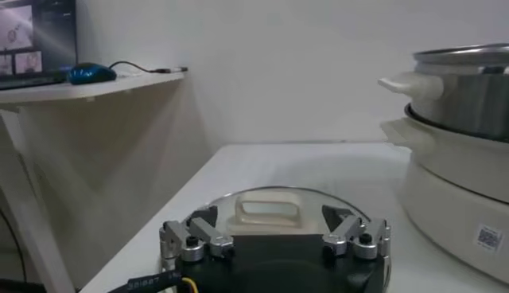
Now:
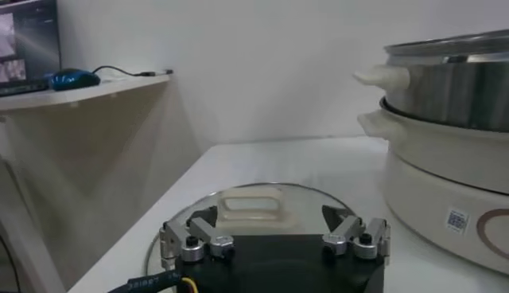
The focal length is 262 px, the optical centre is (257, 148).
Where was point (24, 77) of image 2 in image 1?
[40, 69]
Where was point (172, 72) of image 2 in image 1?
[186, 69]
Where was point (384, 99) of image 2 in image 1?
[409, 106]
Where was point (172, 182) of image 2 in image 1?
[181, 180]
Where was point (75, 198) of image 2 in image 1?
[84, 192]
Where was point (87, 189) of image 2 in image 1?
[97, 183]
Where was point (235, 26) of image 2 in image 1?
[252, 26]
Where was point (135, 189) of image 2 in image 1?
[144, 185]
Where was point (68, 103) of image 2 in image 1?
[85, 98]
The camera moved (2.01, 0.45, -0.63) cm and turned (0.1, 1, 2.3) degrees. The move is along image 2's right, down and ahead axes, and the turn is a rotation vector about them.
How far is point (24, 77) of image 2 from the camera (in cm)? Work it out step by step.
Match in image 1: (40, 69)
Lens distortion: small
With the camera's turn undone = (40, 69) rotated by (-0.1, -1, -2.3) degrees = (29, 77)
Parallax in x = 29 - 24 = 5 px, too small to triangulate
Estimated depth ~ 74.0 cm
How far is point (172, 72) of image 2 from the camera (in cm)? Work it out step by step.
Match in image 1: (186, 69)
Lens distortion: small
With the camera's turn undone = (186, 69) rotated by (-0.1, -1, -2.3) degrees = (178, 72)
Parallax in x = 178 - 172 = 6 px, too small to triangulate
Estimated depth ~ 71.3 cm
